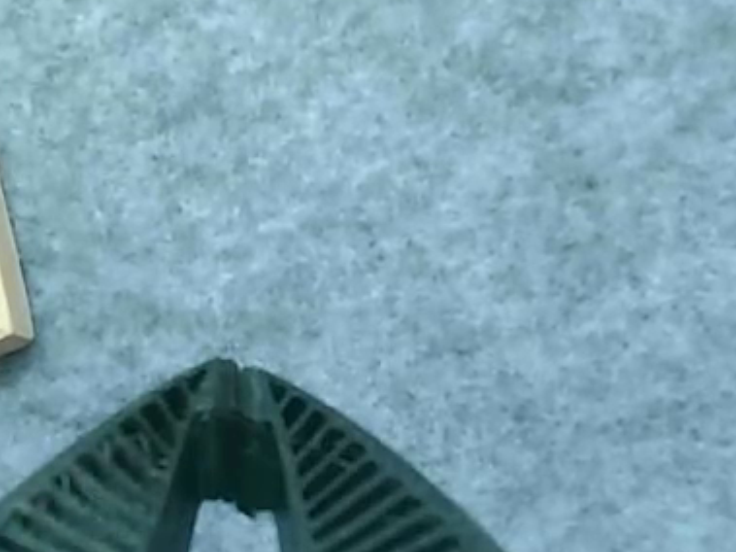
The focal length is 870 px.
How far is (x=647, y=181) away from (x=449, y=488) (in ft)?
0.197

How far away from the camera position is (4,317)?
0.510ft

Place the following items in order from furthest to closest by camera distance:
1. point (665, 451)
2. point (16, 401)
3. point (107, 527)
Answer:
point (16, 401)
point (665, 451)
point (107, 527)

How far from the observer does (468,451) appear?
0.478ft

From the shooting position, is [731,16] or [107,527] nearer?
[107,527]

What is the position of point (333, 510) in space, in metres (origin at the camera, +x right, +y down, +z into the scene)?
(-0.004, 0.025, 0.097)

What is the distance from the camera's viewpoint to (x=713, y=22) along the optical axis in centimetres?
15.3

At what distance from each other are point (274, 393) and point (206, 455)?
13 mm

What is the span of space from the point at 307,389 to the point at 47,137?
75 millimetres

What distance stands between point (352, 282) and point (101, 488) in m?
0.067

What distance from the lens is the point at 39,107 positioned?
0.174 meters

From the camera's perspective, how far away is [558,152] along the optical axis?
153 mm

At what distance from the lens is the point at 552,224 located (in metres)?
0.151

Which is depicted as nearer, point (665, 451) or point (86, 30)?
point (665, 451)

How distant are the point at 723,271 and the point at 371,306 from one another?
5.6 centimetres

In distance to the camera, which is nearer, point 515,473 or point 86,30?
point 515,473

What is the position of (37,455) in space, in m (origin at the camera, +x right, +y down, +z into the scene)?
(-0.060, 0.033, 0.159)

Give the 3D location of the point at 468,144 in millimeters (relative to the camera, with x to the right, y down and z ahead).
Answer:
(18, -23, 156)

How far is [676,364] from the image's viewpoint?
0.143 m

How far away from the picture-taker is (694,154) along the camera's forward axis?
0.149m

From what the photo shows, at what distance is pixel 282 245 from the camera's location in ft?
0.519

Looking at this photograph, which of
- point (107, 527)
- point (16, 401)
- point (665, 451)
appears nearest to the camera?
point (107, 527)

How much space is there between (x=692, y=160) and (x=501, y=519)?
66 mm
